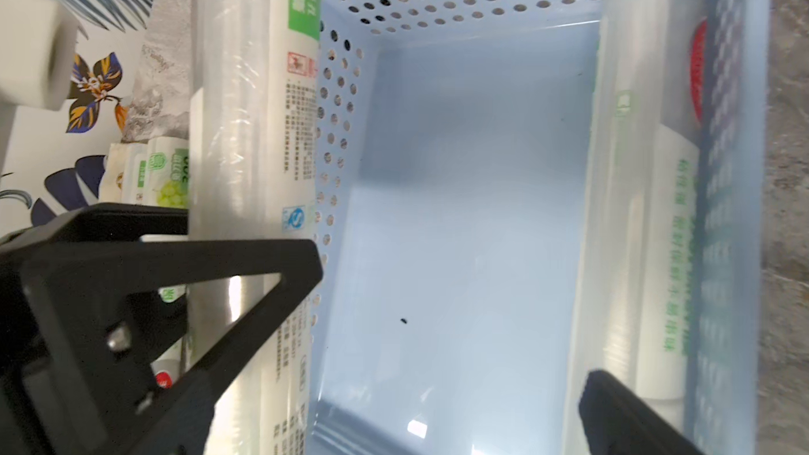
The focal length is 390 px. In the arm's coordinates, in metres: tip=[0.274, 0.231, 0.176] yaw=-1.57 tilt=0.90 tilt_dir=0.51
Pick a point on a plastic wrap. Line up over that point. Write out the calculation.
Plastic wrap: at (631, 319)
Where the gripper would land: (550, 342)
Gap right in the picture ≈ 0.046 m
Gap up in the picture ≈ 0.015 m
Picture right, in the arm's axes = (cos(yaw), sin(yaw)) = (cos(-1.57), sin(-1.57)) = (0.001, -1.000)
Picture up, in the arm's axes = (-sin(yaw), cos(yaw)) = (1.000, 0.001)
Move = gap right × picture right + gap up × picture up = 0.046 × (0.001, -1.000) + 0.015 × (1.000, 0.001) = (0.015, -0.046) m
New position = tip + move = (0.274, 0.231) + (0.015, -0.046) = (0.289, 0.185) m
Length of the move = √(0.015² + (-0.046)²) = 0.048 m
Lined up before moving (within 0.02 m)? 0.048 ≥ 0.02, so no
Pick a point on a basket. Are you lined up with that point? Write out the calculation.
Basket: at (458, 75)
Where the gripper would land: (550, 342)
Gap right in the picture ≈ -0.049 m
Gap up in the picture ≈ 0.178 m
Picture right, in the arm's axes = (cos(yaw), sin(yaw)) = (cos(-1.57), sin(-1.57)) = (0.001, -1.000)
Picture up, in the arm's axes = (-sin(yaw), cos(yaw)) = (1.000, 0.001)
Move = gap right × picture right + gap up × picture up = -0.049 × (0.001, -1.000) + 0.178 × (1.000, 0.001) = (0.178, 0.049) m
New position = tip + move = (0.274, 0.231) + (0.178, 0.049) = (0.452, 0.280) m
Length of the move = √(0.178² + 0.049²) = 0.185 m
Lined up (within 0.02 m)? 0.185 ≥ 0.02, so no
